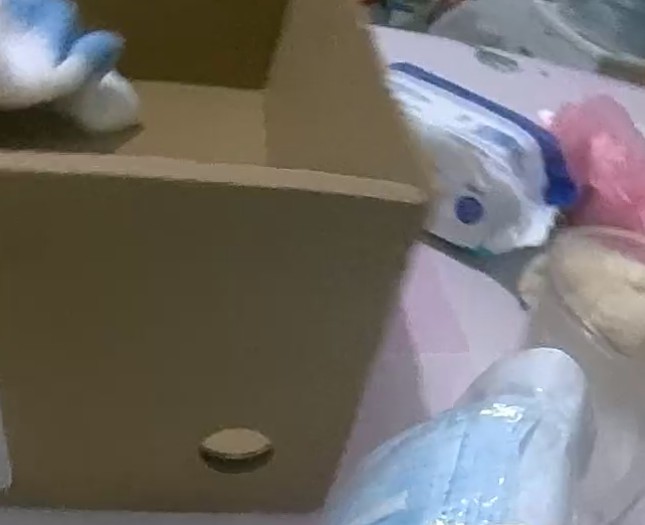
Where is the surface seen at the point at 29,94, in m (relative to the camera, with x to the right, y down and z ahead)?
(-0.124, -0.075, 0.300)

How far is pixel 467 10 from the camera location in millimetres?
1859

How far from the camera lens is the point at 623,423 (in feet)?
0.69

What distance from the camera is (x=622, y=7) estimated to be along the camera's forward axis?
116.4cm

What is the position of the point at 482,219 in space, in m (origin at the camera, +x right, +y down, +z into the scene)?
(0.071, -0.020, 0.333)

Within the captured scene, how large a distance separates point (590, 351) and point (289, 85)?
21.6 cm

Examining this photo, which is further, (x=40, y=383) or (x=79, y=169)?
(x=40, y=383)

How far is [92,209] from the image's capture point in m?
0.14

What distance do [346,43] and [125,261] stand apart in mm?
156

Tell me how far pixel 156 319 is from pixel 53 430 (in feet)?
0.15

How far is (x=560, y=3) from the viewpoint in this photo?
4.261 feet

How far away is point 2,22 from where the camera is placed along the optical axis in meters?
0.33

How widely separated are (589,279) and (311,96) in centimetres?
14.7

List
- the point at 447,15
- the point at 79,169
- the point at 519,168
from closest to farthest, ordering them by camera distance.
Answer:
the point at 79,169
the point at 519,168
the point at 447,15

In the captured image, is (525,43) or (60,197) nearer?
(60,197)

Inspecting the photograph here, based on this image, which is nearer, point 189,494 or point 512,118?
point 189,494

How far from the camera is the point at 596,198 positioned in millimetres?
371

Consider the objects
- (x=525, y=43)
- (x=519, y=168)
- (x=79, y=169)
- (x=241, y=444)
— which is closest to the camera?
(x=79, y=169)

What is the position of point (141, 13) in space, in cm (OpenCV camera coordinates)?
(-10.3, -14.3, 40.3)

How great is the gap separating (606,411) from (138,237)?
0.15 metres

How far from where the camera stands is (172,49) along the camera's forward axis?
1.380ft

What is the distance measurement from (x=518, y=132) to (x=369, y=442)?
6.74 inches

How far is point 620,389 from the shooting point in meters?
0.20
